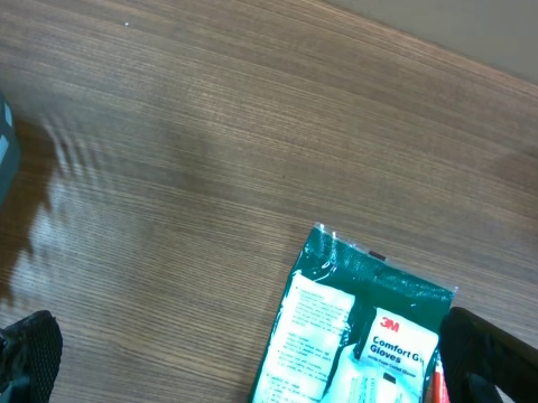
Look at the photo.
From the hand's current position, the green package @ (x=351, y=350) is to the right.
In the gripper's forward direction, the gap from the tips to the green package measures 13.1cm.
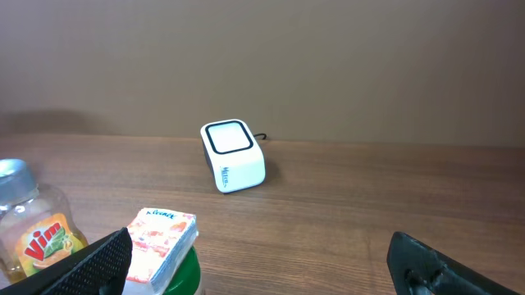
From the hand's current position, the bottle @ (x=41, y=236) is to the left.
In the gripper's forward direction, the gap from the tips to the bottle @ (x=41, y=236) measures 10.6cm.
